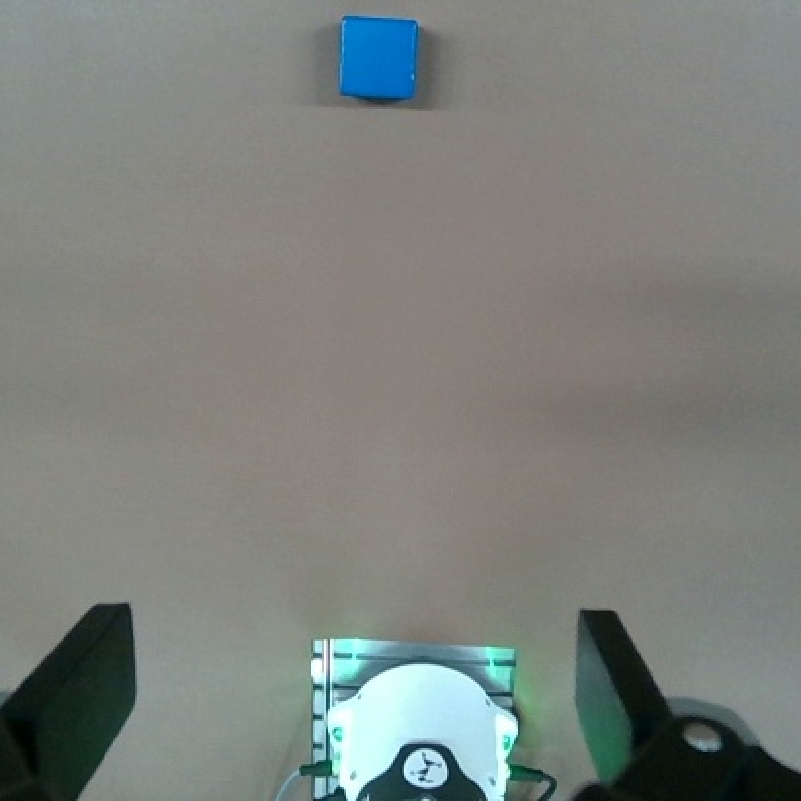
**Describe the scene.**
A blue cube sits on a plain grey-brown surface near the top of the view. At the bottom are two dark gripper fingers, with a white and black device on a metal plate between them. Green light glows around the device, and cables are attached at its sides.

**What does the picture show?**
A robot gripper's view of a plain grey-brown surface with a single blue cube on it.

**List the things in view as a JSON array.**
["blue cube", "grey-brown surface", "black gripper fingers", "white and black device", "metal plate", "cables"]

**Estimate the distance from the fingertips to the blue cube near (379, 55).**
42.4 centimetres.

